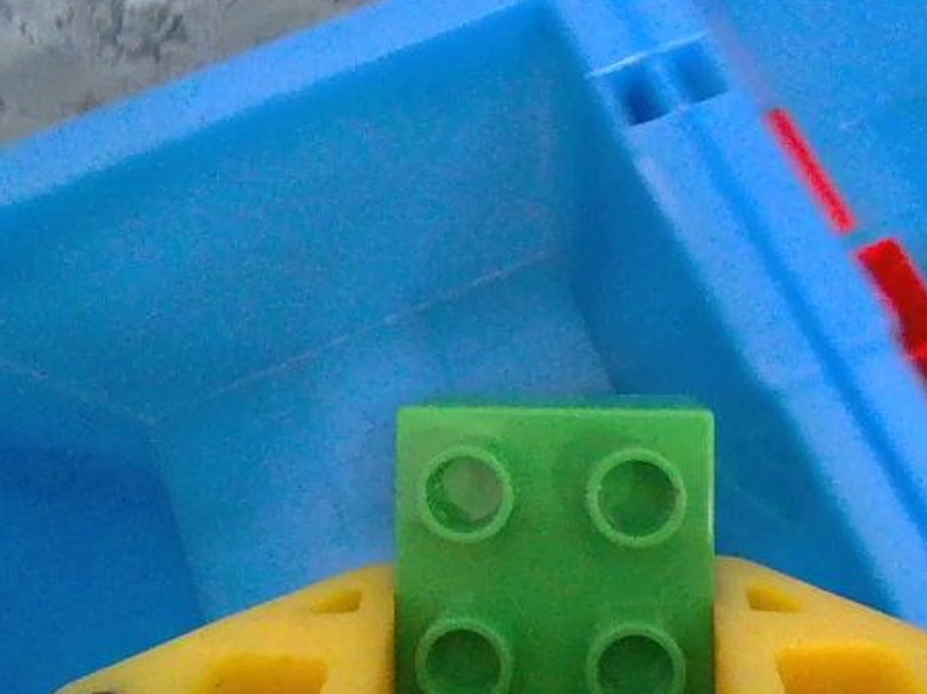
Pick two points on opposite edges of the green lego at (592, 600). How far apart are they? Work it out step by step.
Real size ≈ 3.1 cm
Edge pixels: (397, 600), (713, 600)
Apparent size = 713 − 397 = 316 px
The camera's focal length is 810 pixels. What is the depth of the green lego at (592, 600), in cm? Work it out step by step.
Depth = focal length × real size ÷ apparent size = 810 × 3.1 ÷ 316 = 7.9 cm
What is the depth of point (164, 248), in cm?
15.7
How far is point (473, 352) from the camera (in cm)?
23.2
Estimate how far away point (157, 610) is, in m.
0.192
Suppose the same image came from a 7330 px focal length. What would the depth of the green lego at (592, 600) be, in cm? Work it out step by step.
Depth = focal length × real size ÷ apparent size = 7330 × 3.1 ÷ 316 = 71.9 cm
